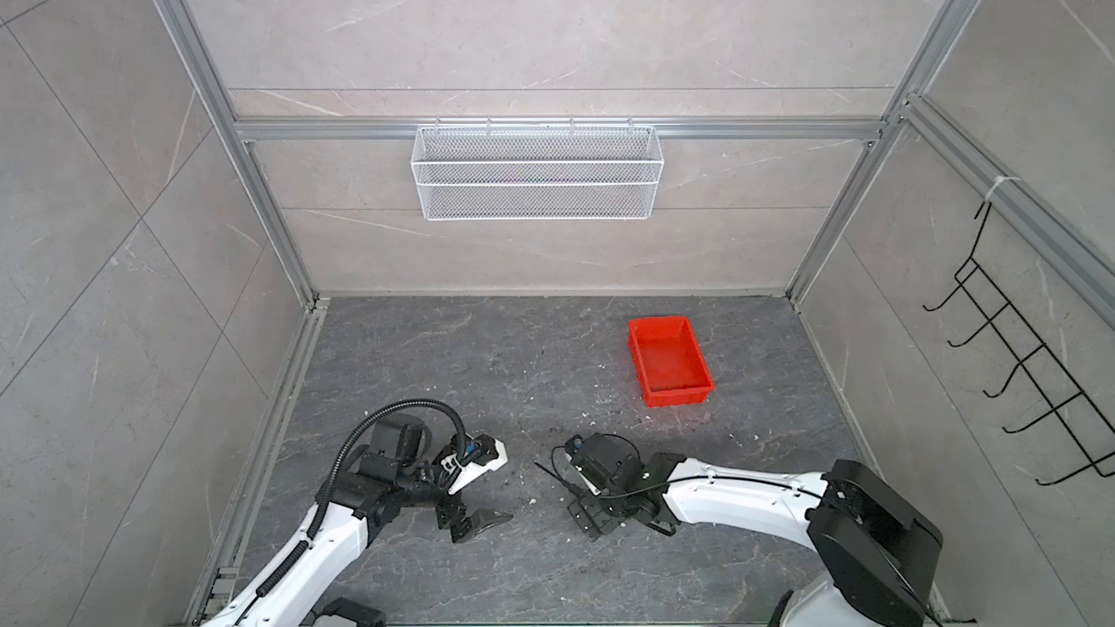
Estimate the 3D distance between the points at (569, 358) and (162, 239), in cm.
75.2
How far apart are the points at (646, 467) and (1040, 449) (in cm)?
54.4
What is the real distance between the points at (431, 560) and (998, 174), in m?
1.028
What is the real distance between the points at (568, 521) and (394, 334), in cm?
56.7
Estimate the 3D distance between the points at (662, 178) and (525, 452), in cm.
55.5
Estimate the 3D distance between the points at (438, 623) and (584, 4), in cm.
98.5
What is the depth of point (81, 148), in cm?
64.8
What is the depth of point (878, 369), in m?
1.006
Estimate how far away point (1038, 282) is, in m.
0.692
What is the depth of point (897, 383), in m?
0.975
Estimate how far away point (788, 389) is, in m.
1.063
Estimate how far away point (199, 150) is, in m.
0.869
